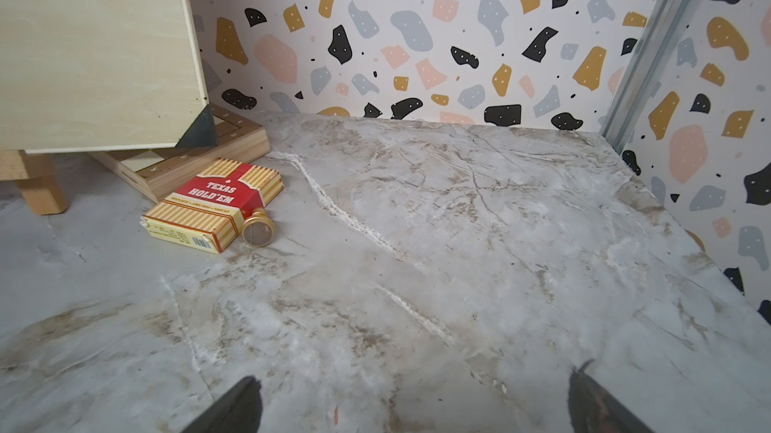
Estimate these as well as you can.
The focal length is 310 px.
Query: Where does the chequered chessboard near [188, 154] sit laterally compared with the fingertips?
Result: 8.5 in left.
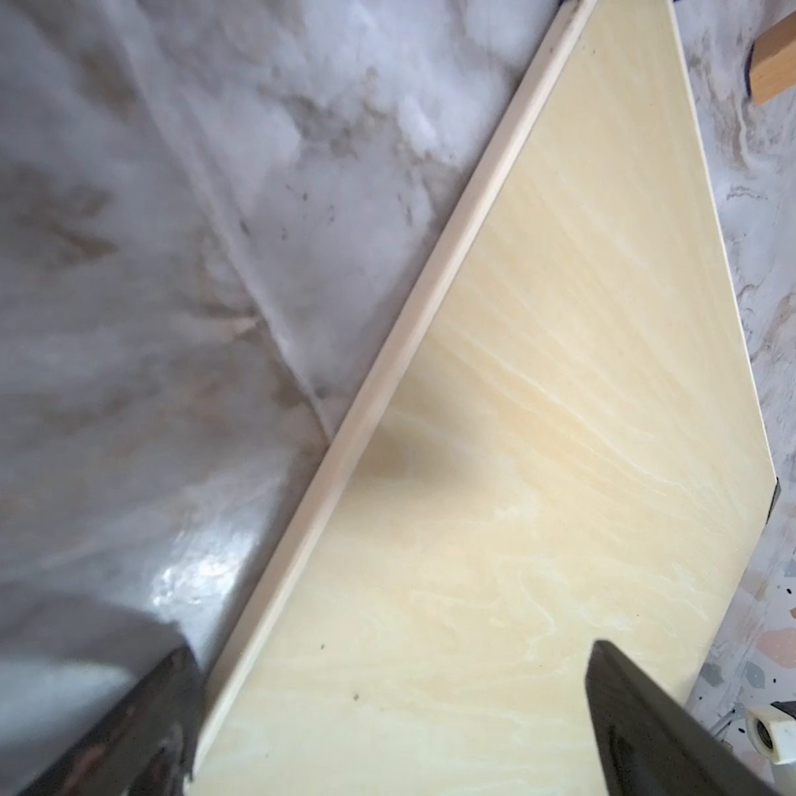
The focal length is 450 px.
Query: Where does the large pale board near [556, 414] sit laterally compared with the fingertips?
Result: 2.2 in right.
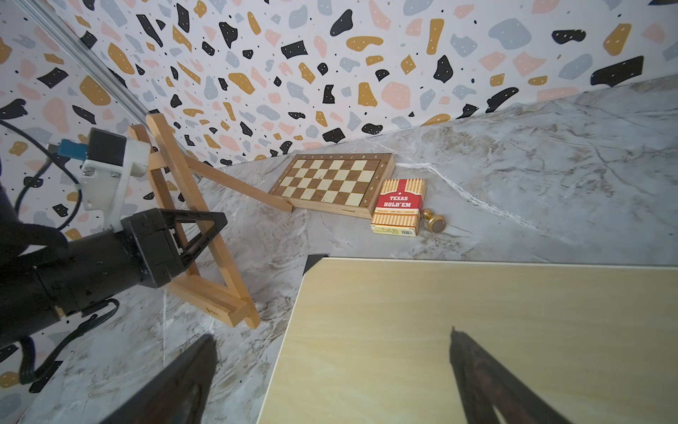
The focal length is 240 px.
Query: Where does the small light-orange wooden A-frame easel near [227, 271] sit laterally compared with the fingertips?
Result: 5.5 in left.
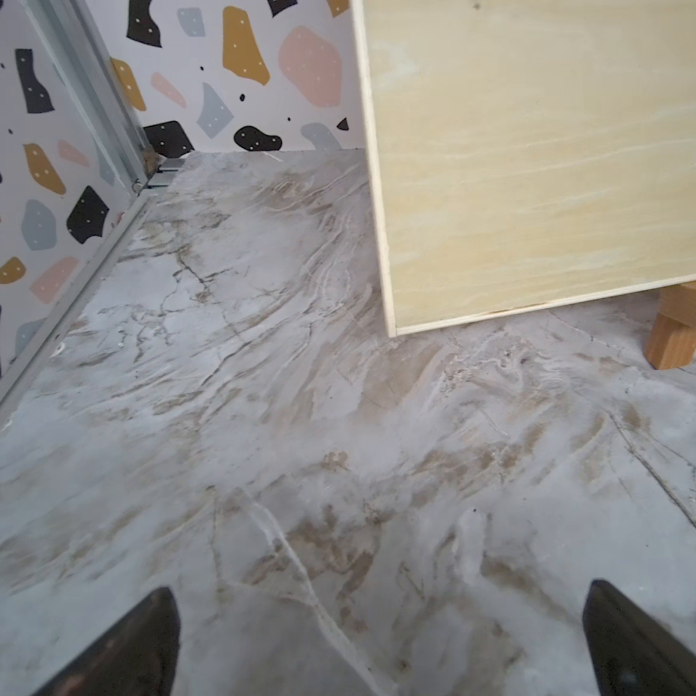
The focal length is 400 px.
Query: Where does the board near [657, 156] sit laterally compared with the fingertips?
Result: 4.1 in right.
